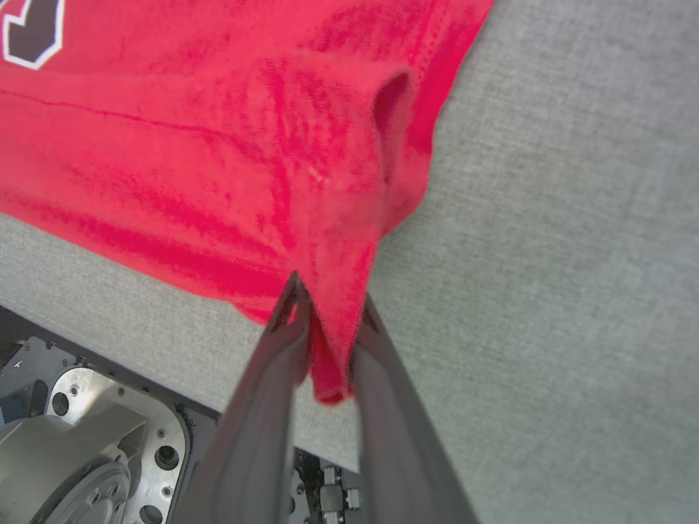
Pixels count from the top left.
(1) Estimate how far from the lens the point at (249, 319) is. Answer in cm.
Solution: 13.5 cm
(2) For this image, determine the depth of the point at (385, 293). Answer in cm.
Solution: 12.4 cm
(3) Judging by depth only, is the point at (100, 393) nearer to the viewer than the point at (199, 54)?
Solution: Nope
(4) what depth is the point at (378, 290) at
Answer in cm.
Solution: 12.5 cm
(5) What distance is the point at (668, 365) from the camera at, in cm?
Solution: 11.5 cm
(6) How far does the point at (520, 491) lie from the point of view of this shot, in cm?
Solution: 12.9 cm
